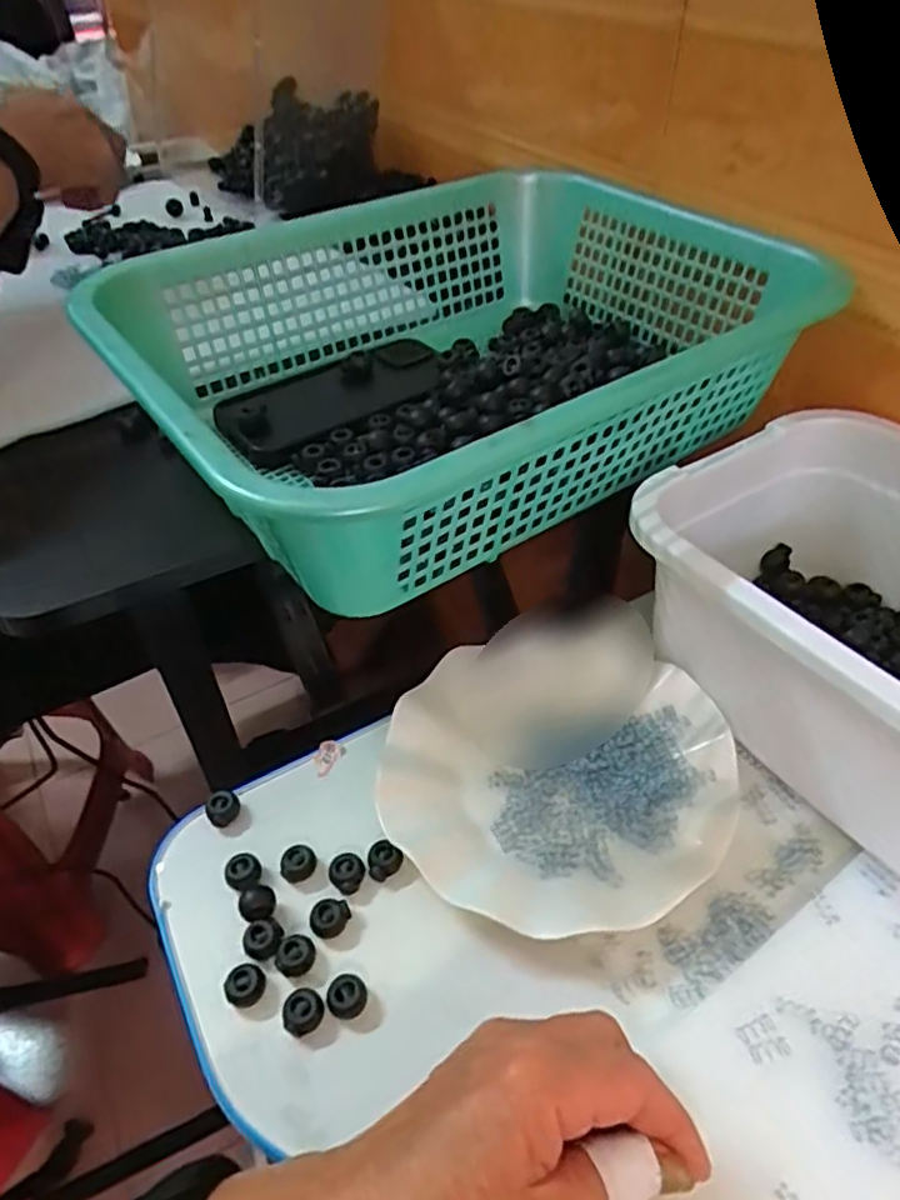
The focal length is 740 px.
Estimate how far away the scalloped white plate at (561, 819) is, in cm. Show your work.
Opposite edges: (376, 773), (738, 773)
Real span: about 19.7 cm
Span in pixels = 738 - 376 = 362 px
Distance from the camera = focal length * real span / span in pixels = 740 * 19.7 / 362 = 40.3 cm
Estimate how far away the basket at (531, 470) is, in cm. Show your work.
Opposite edges: (264, 549), (838, 263)
Real span: about 39.7 cm
Span in pixels = sqrt((838 - 264)^2 + (549 - 263)^2) = 641 px
Distance from the camera = focal length * real span / span in pixels = 740 * 39.7 / 641 = 45.8 cm
